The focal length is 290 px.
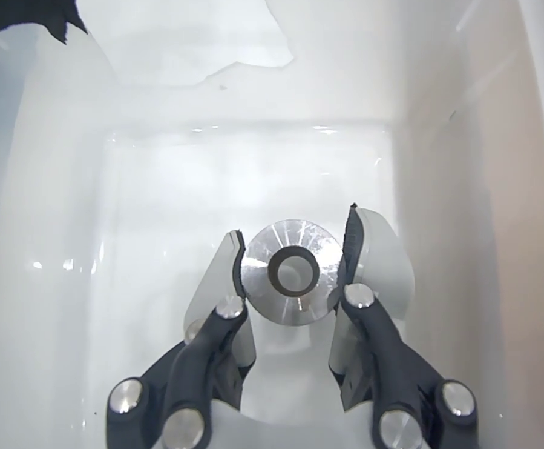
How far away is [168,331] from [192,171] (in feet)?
0.29

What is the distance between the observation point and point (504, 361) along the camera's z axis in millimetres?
75

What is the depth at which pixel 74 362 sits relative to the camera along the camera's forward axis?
0.16m

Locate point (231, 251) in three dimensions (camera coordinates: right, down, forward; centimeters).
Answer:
(-1.6, 1.0, 11.1)

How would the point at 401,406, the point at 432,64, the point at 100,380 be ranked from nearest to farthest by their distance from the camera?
the point at 401,406
the point at 432,64
the point at 100,380

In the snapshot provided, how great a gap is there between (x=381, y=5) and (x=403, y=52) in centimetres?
2.6

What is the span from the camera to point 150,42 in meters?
0.12

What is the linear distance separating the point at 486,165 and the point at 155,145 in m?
0.17

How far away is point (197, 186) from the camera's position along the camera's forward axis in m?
0.17

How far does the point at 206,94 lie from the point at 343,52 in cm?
7.0

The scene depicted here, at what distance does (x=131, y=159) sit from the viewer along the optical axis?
0.584ft

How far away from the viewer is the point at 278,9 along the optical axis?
101mm

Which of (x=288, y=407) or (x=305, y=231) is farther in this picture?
(x=288, y=407)

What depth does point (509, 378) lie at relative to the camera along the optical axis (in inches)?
2.87

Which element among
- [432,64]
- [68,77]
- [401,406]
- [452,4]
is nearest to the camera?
[401,406]

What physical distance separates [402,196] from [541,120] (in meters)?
0.09

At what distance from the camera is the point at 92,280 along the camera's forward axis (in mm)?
166

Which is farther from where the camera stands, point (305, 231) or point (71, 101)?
point (71, 101)

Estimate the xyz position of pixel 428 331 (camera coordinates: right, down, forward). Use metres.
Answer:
(0.071, 0.050, 0.125)

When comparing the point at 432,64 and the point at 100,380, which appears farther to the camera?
the point at 100,380

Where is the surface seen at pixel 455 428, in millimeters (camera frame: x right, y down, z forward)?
(40, 46, 57)

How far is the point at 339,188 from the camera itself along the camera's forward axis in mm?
162

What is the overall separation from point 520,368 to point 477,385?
2.3cm
